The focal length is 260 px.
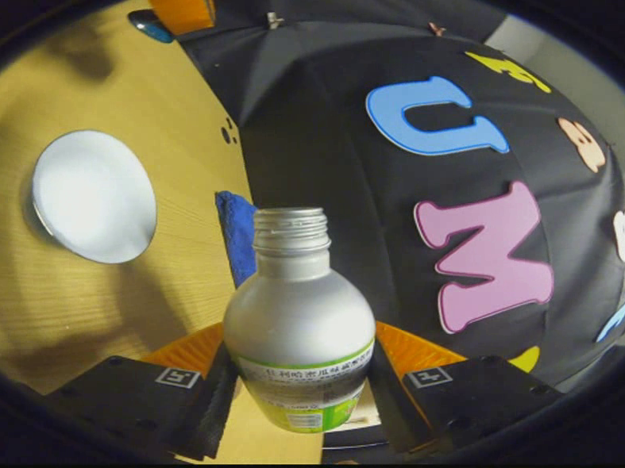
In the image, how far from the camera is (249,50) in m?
0.42

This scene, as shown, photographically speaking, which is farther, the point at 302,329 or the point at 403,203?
the point at 403,203

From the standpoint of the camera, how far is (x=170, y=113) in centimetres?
28.8

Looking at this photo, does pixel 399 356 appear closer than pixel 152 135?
Yes

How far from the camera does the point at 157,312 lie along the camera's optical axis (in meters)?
0.18

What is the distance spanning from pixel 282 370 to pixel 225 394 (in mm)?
29

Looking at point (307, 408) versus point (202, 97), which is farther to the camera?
point (202, 97)

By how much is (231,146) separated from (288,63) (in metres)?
0.27

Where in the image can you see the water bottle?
[300, 333]

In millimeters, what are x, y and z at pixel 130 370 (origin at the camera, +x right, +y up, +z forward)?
(-65, -57, 60)

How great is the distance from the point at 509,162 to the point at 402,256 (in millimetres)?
381

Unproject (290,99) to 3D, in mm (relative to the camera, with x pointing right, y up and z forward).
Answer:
(-50, 363, 517)

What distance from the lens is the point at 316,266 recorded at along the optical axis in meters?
0.10

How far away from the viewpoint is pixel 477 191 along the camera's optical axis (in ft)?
1.50

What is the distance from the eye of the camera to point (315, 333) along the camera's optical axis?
0.269 feet

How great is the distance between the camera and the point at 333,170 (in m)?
0.53

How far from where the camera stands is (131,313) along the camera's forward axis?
151 millimetres

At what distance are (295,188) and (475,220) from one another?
1.352 feet
